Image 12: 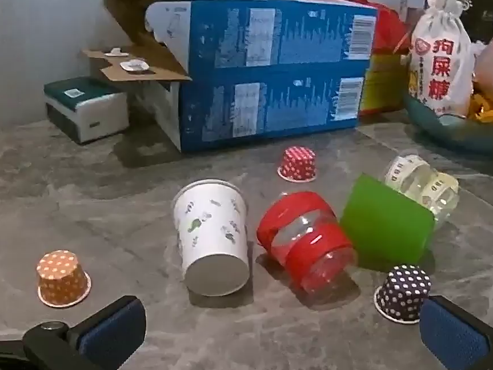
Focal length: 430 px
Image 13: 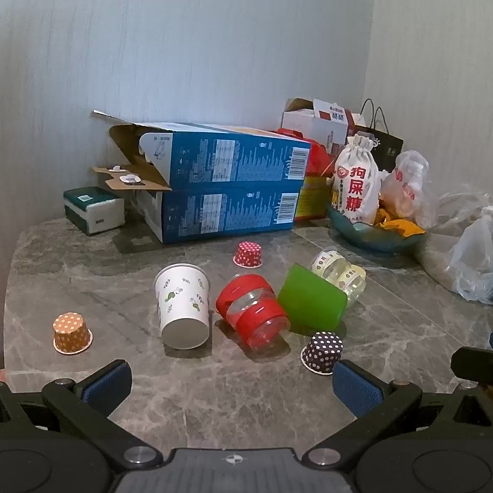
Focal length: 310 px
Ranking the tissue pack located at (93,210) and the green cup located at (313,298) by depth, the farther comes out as the tissue pack.
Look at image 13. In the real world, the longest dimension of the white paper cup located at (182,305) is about 100 mm.
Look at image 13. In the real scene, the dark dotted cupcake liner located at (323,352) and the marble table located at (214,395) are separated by 123 mm, point to point.
